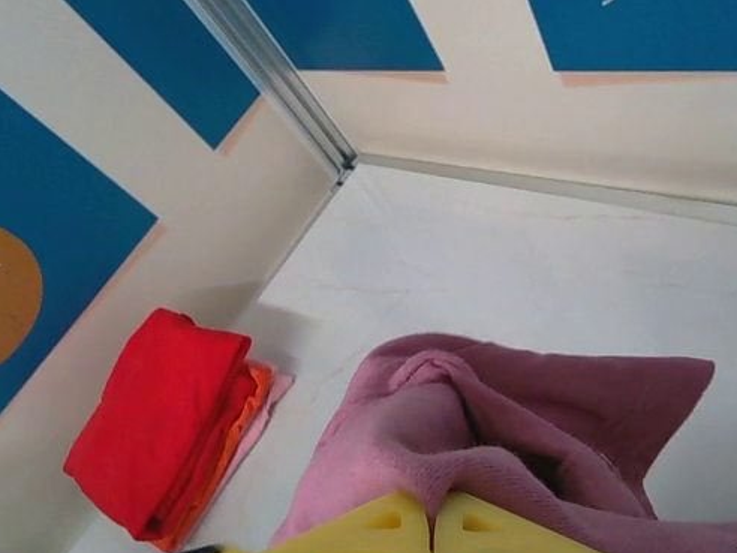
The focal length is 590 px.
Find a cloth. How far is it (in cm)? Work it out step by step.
Pixel: (146, 448)
Edges: (111, 518), (210, 330)
Span in the image = √((210 − 111)² + (518 − 330)²) = 212 px
Physical span ≈ 20.0 cm
Depth = focal length × physical span ÷ span in the image = 590 × 20.0 ÷ 212 = 55.7 cm
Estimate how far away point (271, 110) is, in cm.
76.9
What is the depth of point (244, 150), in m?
0.754
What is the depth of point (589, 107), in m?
0.515
